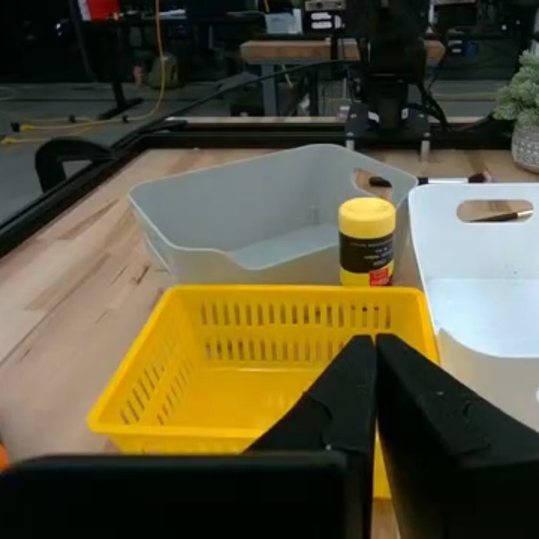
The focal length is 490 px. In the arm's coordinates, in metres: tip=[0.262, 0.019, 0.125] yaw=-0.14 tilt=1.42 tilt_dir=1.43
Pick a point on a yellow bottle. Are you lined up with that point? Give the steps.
Yellow bottle: pixel (366, 241)
Where the gripper would land, going straight down: below the image
Gap right in the image ≈ 0.006 m
Gap up in the image ≈ 0.171 m
Image right, in the arm's axes = (cos(yaw), sin(yaw)) = (cos(-0.14), sin(-0.14)) = (0.990, -0.140)
Image up, in the arm's axes = (-sin(yaw), cos(yaw)) = (0.140, 0.990)
Move = gap right × image right + gap up × image up = 0.006 × (0.990, -0.140) + 0.171 × (0.140, 0.990) = (0.030, 0.168) m
Goal = tip + move = (0.262, 0.019) + (0.030, 0.168) = (0.292, 0.187) m
Distance to move = √(0.030² + 0.168²) = 0.171 m
Lined up (within 0.02 m)? 0.171 ≥ 0.02, so no
